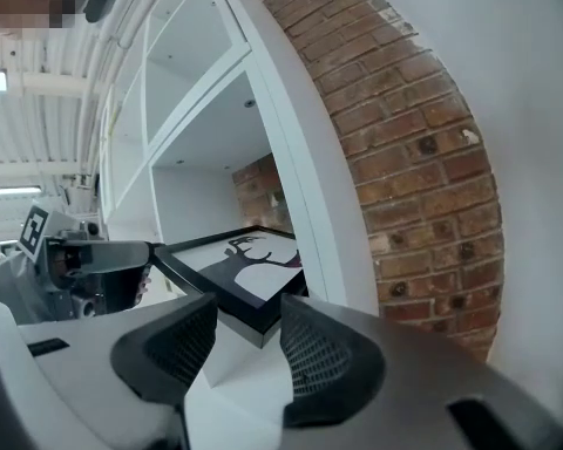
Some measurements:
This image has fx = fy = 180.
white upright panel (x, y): (316, 208)
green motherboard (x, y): Not in view
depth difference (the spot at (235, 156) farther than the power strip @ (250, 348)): No power strip visible
